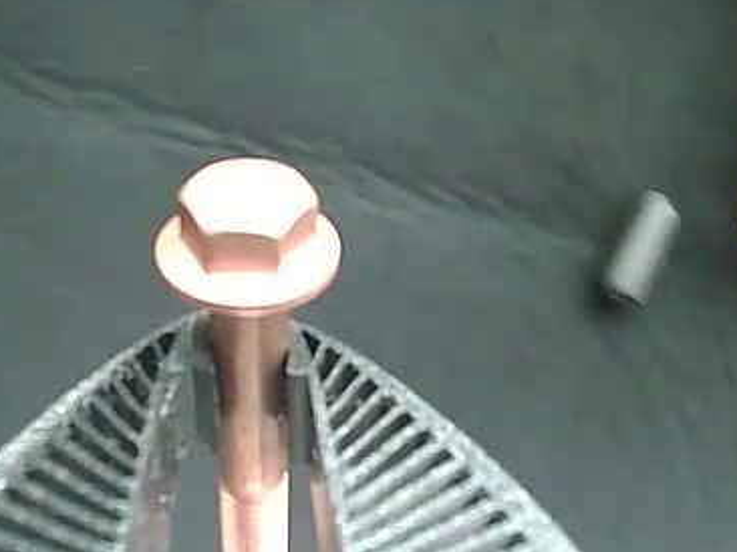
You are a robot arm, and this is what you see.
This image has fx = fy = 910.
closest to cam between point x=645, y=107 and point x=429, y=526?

Point x=429, y=526 is closer to the camera.

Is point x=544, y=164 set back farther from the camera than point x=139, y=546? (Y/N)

Y.

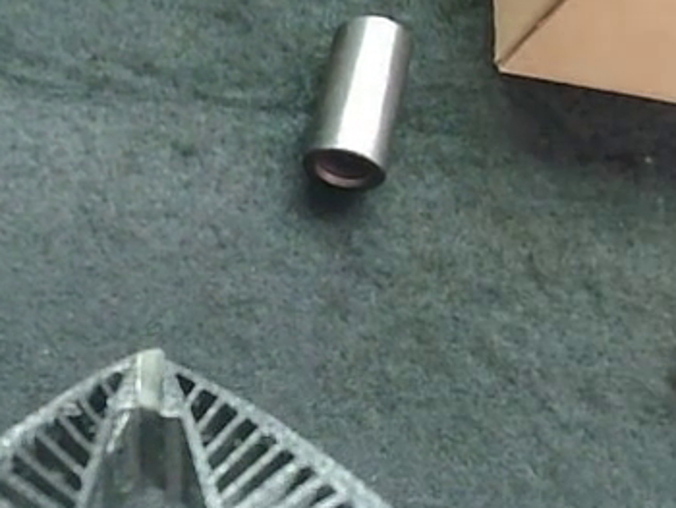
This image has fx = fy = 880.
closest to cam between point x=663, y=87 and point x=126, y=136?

Point x=126, y=136 is closer to the camera.

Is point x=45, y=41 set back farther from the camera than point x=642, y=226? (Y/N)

N.

